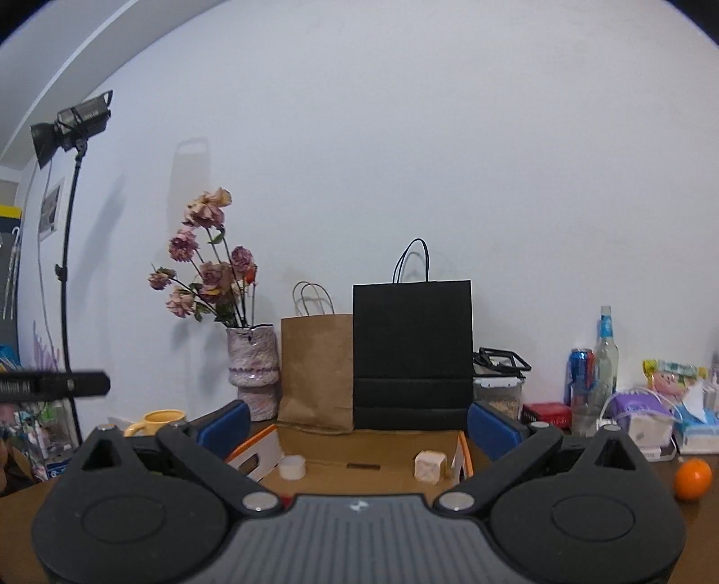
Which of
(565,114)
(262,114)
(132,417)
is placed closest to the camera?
(565,114)

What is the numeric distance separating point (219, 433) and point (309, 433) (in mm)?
490

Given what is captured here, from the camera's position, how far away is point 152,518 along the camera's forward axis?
0.044 metres

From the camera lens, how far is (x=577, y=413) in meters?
0.568

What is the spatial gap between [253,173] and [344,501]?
1.019 m

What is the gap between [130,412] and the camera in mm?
1107

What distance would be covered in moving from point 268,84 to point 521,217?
0.897m

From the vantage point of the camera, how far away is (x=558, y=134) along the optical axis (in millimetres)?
653

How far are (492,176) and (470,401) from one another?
0.533m

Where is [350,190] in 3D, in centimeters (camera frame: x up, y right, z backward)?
(34.6, -2.5, -81.3)

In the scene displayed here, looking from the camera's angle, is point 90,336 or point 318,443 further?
point 90,336

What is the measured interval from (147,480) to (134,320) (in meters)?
1.306

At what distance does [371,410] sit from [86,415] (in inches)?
60.79

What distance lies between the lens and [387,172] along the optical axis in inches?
30.90

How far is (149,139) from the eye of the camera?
1039 millimetres

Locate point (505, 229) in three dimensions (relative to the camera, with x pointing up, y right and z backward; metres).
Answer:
(0.225, 0.342, -0.715)

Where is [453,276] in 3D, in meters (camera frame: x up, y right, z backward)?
(0.112, 0.216, -0.756)

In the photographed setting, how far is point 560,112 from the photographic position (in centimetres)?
64.4

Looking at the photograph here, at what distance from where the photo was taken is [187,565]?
0.118ft

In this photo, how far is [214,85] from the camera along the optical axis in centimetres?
94.1

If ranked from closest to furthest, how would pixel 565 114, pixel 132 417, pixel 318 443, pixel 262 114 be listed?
pixel 318 443 < pixel 565 114 < pixel 262 114 < pixel 132 417

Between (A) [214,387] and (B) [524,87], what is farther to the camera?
(A) [214,387]

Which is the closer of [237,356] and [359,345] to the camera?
[359,345]
